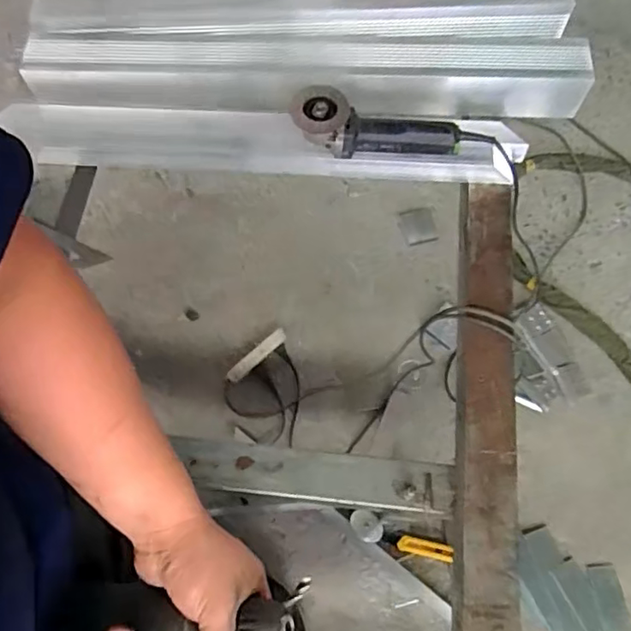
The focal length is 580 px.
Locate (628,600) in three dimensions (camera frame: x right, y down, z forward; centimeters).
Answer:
(64.5, 58.9, 120.8)

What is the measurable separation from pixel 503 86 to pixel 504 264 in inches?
13.65

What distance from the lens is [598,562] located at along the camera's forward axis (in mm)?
1238

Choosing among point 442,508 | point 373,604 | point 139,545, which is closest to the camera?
point 139,545

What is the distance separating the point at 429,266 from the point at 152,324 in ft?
2.35

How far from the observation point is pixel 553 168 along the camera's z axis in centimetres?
165.0

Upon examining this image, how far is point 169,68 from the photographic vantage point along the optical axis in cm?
107.3

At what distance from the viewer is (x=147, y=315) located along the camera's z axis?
1453 mm

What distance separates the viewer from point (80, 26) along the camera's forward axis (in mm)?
1102

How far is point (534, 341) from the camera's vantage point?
140.1cm

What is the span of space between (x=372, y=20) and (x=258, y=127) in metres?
0.32

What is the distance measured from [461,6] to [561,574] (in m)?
1.18

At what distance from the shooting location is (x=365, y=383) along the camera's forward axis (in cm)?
136.6

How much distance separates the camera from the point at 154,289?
1.48 metres

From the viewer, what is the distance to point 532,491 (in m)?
1.29

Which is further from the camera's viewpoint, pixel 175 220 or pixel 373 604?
pixel 175 220

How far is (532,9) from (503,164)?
1.158 ft

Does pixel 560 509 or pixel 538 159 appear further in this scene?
pixel 538 159

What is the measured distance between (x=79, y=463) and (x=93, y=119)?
0.87 metres

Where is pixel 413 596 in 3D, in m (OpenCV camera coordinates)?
(0.205, 0.585, 1.211)

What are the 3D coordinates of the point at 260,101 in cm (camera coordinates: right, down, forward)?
(-10.3, -40.2, 109.8)

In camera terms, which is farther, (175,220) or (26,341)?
(175,220)

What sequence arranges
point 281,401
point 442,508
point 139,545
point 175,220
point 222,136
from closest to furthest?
point 139,545, point 442,508, point 222,136, point 281,401, point 175,220
